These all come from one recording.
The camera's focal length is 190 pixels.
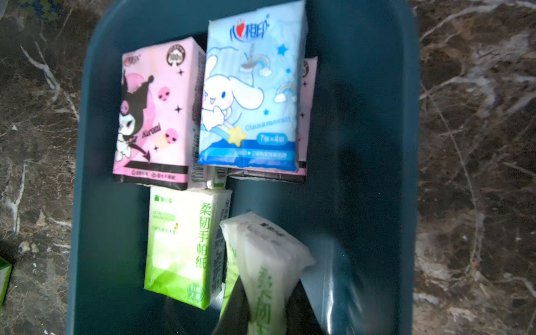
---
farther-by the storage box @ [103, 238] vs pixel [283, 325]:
4 cm
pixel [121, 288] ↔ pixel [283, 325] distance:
11 cm
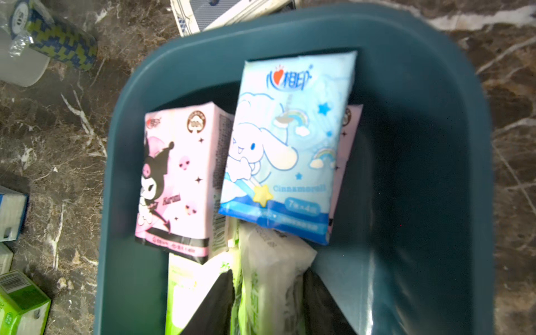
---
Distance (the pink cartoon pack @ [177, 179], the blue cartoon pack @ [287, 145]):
6 cm
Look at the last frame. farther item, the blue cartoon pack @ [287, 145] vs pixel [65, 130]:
pixel [65, 130]
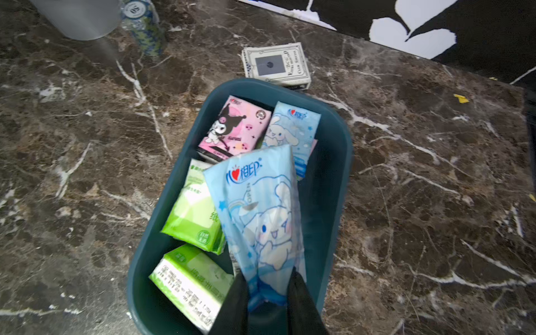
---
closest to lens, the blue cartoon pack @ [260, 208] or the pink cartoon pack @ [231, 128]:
the blue cartoon pack
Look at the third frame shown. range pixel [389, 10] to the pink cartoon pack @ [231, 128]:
33 cm
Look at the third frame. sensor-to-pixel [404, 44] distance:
34 cm
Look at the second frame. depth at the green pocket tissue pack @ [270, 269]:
7 cm
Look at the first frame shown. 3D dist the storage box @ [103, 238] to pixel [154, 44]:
11 cm
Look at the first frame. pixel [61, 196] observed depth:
19 cm
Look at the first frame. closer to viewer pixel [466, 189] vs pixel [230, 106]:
pixel [230, 106]
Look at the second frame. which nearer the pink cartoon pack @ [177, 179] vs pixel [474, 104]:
pixel [474, 104]
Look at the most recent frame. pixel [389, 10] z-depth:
31 cm
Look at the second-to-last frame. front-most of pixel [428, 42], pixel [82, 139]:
pixel [428, 42]
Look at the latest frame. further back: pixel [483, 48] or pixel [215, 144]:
pixel [483, 48]
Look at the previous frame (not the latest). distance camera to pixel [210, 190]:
9 cm
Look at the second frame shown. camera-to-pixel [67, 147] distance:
22 cm
